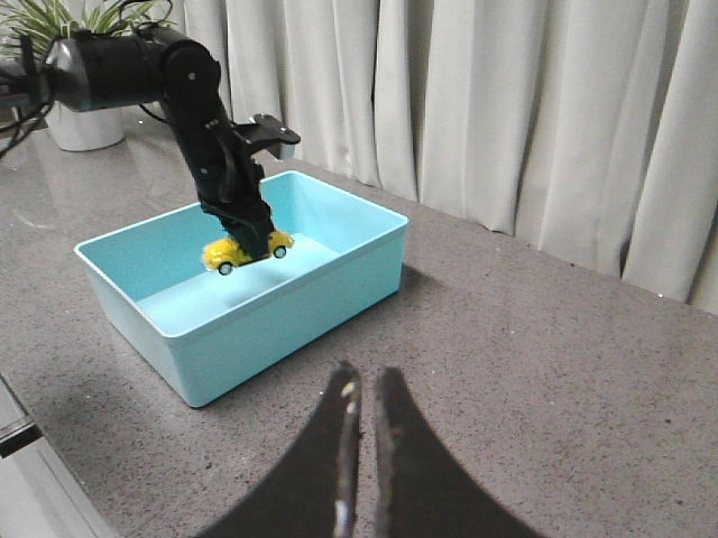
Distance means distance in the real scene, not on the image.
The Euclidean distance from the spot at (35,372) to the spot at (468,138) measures 24 in.
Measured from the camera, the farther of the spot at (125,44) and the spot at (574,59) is the spot at (574,59).
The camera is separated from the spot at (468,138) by 31 in.
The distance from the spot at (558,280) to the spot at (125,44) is 22 in.
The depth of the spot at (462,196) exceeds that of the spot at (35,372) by 10 in.
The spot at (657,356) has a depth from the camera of 23 in.
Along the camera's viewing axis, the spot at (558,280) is 28 in out.
